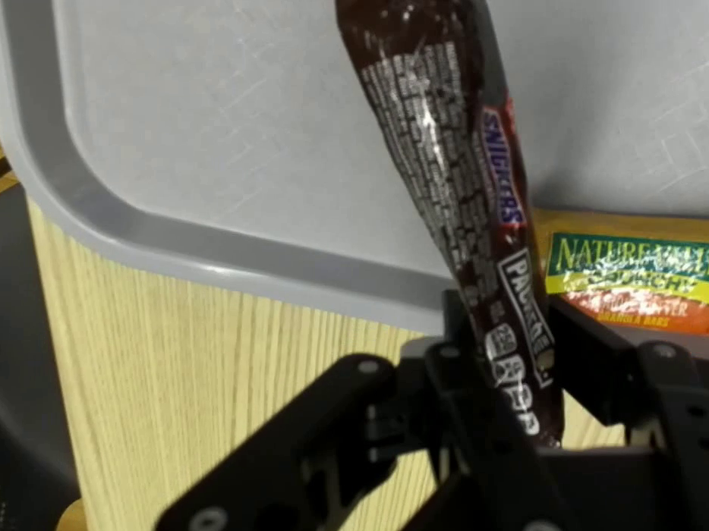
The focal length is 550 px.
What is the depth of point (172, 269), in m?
0.235
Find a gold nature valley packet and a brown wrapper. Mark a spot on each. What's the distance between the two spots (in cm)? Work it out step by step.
Gold nature valley packet: at (708, 278), depth ≈ 19.2 cm
Brown wrapper: at (421, 48), depth ≈ 11.6 cm
Difference in the image plane ≈ 11.3 cm
Depth difference = 19.2 - 11.6 = 7.6 cm
Straight-line distance = sqrt(difference in the image plane^2 + depth difference^2) = sqrt(11.3^2 + 7.6^2) = 13.6 cm
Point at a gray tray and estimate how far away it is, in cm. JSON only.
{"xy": [189, 133], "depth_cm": 22.2}
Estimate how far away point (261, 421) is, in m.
0.291
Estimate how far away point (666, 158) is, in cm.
20.1
